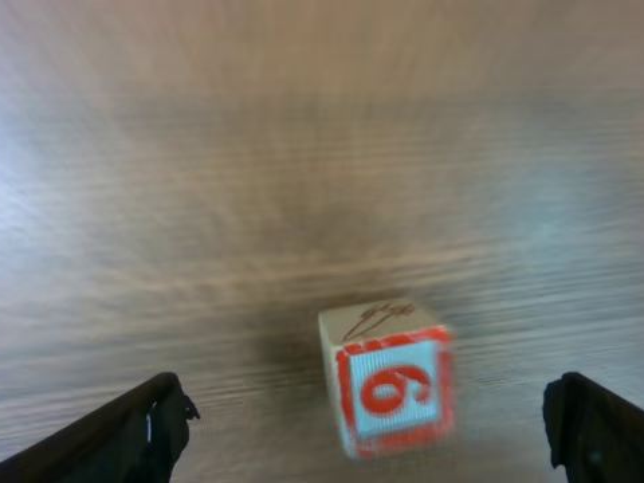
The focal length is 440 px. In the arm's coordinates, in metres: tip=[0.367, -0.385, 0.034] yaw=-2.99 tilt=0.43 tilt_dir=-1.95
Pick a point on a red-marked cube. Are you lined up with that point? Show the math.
Red-marked cube: pixel (385, 340)
Spot straight below the gripper: (356, 375)
Offset right in the picture ≈ 0.007 m
Offset up in the picture ≈ 0.009 m
Picture right, in the arm's axes = (cos(yaw), sin(yaw)) = (cos(-2.99), sin(-2.99)) = (-0.989, -0.151)
Picture up, in the arm's axes = (-sin(yaw), cos(yaw)) = (0.151, -0.989)
Move = offset right · picture right + offset up · picture up = 0.007 · (-0.989, -0.151) + 0.009 · (0.151, -0.989) = (-0.006, -0.010) m
Target = tip + move = (0.367, -0.385) + (-0.006, -0.010) = (0.361, -0.395) m
Distance to move = √((-0.006)² + (-0.010)²) = 0.012 m
Lined up (within 0.02 m)? 0.012 < 0.02, so yes
